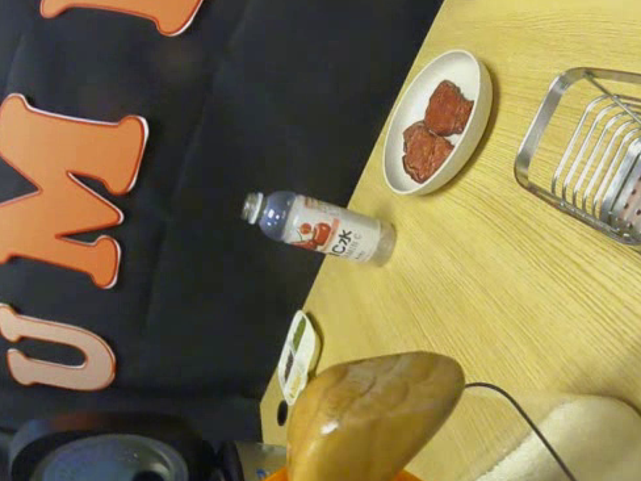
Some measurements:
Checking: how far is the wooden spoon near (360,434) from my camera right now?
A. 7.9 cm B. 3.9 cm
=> A
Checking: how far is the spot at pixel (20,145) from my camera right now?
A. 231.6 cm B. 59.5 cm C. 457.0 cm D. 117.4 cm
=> B
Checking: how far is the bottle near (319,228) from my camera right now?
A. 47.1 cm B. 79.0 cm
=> A
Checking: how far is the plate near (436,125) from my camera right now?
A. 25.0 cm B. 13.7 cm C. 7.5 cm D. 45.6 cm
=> D
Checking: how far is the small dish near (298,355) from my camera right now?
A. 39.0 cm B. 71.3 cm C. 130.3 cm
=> B
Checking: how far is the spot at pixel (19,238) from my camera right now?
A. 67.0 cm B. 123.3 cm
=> A
